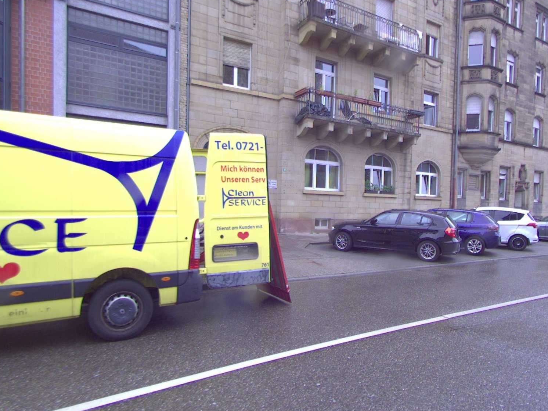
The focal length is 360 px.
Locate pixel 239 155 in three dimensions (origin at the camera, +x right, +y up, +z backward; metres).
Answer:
(-0.45, 0.64, -4.91)

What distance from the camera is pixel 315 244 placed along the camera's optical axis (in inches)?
488

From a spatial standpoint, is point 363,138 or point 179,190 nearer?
point 179,190

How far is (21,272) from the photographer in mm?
3788

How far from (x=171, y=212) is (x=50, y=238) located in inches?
48.7

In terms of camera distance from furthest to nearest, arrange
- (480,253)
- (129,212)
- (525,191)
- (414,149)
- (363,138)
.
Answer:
(525,191) → (414,149) → (363,138) → (480,253) → (129,212)

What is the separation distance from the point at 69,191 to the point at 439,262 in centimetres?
925

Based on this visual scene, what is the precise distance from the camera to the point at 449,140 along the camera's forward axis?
20245 mm

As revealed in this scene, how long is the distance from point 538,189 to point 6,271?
3049 cm

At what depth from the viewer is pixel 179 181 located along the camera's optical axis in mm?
4565

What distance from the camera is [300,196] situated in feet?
50.2

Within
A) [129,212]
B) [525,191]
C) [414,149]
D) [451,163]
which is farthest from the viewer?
[525,191]

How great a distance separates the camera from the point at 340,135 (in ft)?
51.2

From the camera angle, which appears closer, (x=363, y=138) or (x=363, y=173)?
(x=363, y=138)

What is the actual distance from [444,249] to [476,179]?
14060mm

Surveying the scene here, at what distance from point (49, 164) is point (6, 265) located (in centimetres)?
105

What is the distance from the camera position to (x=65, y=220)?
3968 millimetres

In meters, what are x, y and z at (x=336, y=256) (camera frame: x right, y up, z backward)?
(1.77, -1.38, -9.99)

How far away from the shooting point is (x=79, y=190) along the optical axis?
4061 millimetres

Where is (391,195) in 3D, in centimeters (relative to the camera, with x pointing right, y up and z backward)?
(589, 47, -1768)

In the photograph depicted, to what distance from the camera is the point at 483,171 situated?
22166mm

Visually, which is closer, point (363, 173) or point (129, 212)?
point (129, 212)

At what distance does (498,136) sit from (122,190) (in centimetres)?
2455
